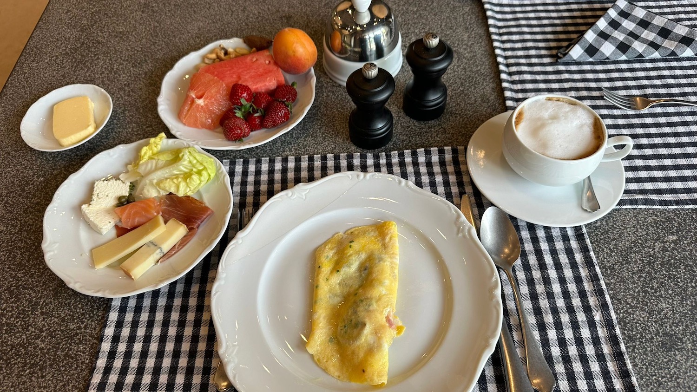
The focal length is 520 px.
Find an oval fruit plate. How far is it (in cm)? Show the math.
Location: (216, 136)
Edges: (157, 100), (309, 107)
Size in pixels = sqrt((309 - 157)**2 + (107 - 100)**2) = 152 px
True size ~ 18.4 cm
Distance = focal length * true size / size in pixels = 520 * 18.4 / 152 = 62.9 cm
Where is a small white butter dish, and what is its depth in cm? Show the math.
Location: (44, 115)
Edges: (21, 134), (108, 94)
Size in pixels = sqrt((108 - 21)**2 + (134 - 94)**2) = 96 px
True size ~ 11.8 cm
Distance = focal length * true size / size in pixels = 520 * 11.8 / 96 = 63.9 cm
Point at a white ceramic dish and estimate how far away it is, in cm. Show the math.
Location: (83, 238)
Edges: (41, 245), (231, 205)
Size in pixels = sqrt((231 - 41)**2 + (245 - 205)**2) = 194 px
True size ~ 19.5 cm
Distance = focal length * true size / size in pixels = 520 * 19.5 / 194 = 52.3 cm
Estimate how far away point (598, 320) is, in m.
0.47
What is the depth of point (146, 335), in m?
0.48
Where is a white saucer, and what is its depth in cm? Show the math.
Location: (531, 192)
Edges: (467, 159), (610, 209)
Size in pixels = sqrt((610 - 467)**2 + (209 - 159)**2) = 151 px
True size ~ 15.5 cm
Distance = focal length * true size / size in pixels = 520 * 15.5 / 151 = 53.4 cm
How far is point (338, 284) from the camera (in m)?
0.48
